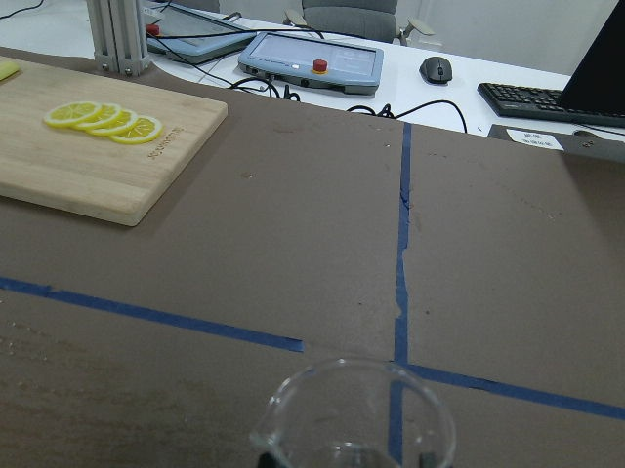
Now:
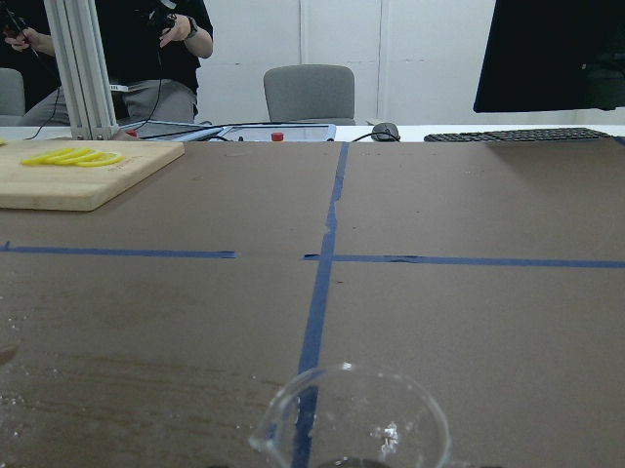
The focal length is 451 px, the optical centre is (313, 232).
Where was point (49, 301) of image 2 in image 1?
[109, 410]
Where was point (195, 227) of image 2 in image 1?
[254, 281]
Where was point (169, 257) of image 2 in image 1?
[231, 340]
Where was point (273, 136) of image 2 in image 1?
[316, 65]
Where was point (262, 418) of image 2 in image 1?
out of view
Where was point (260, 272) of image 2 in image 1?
[331, 386]
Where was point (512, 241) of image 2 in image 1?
[593, 365]
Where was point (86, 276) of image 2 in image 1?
[144, 365]
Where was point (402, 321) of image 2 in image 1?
out of view
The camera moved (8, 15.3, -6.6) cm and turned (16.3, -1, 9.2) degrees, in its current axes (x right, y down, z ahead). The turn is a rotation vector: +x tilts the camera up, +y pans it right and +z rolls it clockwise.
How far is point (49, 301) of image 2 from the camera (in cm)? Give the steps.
Match in image 1: (109, 410)
Lens distortion: small
Without the rotation = (109, 410) rotated by (-16.3, 1, -9.2) degrees = (129, 618)
Disparity in y = 618 - 301 = 317 px
Pixels from centre = 618 - 232 = 386 px
Depth = (focal length * move down - pixels from centre * move ahead) / disparity = (451 * 15.3 - 386 * (-6.6)) / 317 = (6900.3 - (-2547.6)) / 317 = 9447.9 / 317 = 29.8 cm
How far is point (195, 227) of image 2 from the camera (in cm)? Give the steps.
Match in image 1: (254, 281)
Lens distortion: small
Without the rotation = (254, 281) rotated by (-16.3, 1, -9.2) degrees = (278, 427)
Disparity in y = 427 - 227 = 200 px
Pixels from centre = 427 - 232 = 195 px
Depth = (focal length * move down - pixels from centre * move ahead) / disparity = (451 * 15.3 - 195 * (-6.6)) / 200 = (6900.3 - (-1287)) / 200 = 8187.3 / 200 = 40.9 cm
